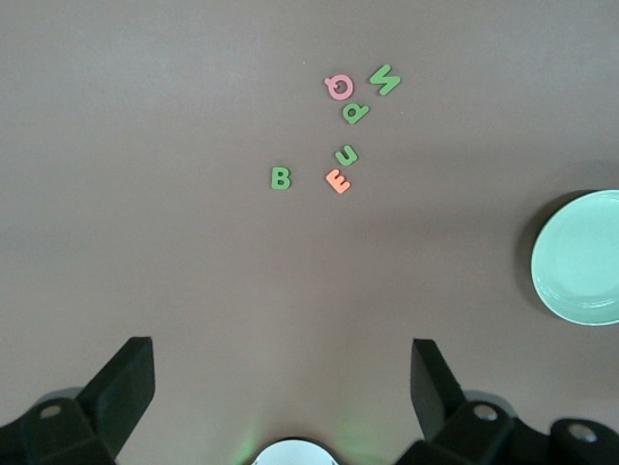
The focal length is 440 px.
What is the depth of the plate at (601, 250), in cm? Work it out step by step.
True span ≈ 19.6 cm
Edges: (599, 191), (599, 325)
Span in the image = 325 - 191 = 134 px
Distance from the camera = focal length × true span / span in the image = 440 × 19.6 / 134 = 64.4 cm
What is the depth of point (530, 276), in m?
0.64
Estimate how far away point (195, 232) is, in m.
0.64
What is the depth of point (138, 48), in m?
0.59
